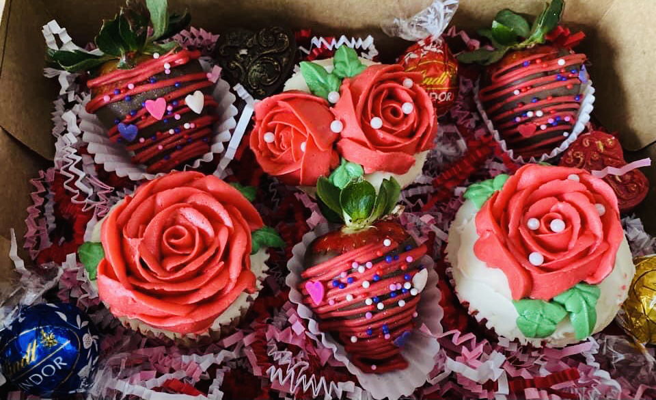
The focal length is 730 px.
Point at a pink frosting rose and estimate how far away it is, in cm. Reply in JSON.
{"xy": [549, 230], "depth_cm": 27.8}
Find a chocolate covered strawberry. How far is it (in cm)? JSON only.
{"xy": [364, 275], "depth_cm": 27.6}
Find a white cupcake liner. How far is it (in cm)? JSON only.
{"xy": [123, 156], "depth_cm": 32.5}
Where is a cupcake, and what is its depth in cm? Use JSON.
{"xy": [181, 256], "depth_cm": 26.3}
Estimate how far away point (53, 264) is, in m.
0.30
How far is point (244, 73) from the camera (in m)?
0.34
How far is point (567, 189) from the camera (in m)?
0.28
